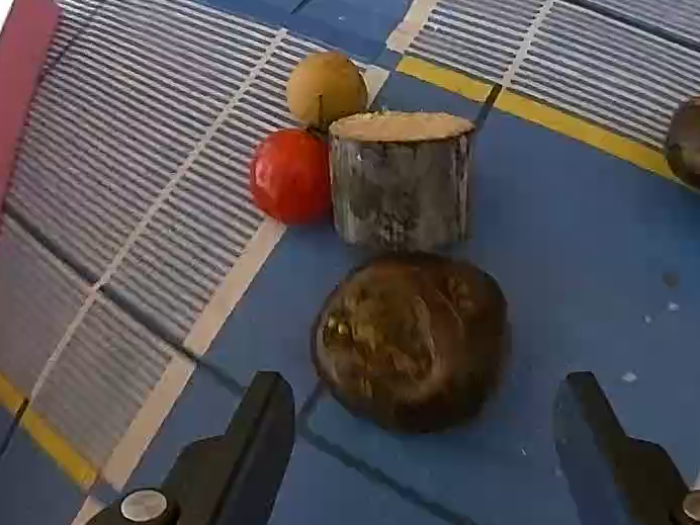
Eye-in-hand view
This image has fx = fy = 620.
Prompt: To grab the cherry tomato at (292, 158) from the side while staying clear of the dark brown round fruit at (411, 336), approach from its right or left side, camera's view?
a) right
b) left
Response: b) left

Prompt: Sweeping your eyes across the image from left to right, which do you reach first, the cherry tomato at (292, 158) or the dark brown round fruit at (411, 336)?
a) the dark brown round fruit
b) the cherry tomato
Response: b) the cherry tomato

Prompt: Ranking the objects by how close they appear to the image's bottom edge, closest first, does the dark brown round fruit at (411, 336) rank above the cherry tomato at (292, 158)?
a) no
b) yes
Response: b) yes

